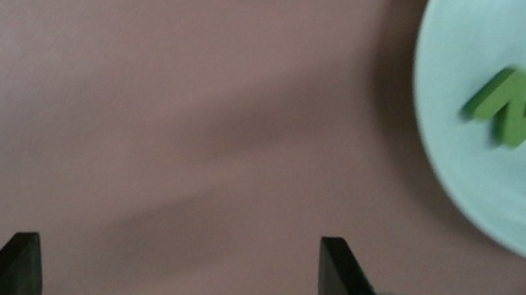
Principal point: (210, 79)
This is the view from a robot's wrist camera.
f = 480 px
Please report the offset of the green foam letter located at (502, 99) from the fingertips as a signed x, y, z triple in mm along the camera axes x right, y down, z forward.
(149, -53, 59)
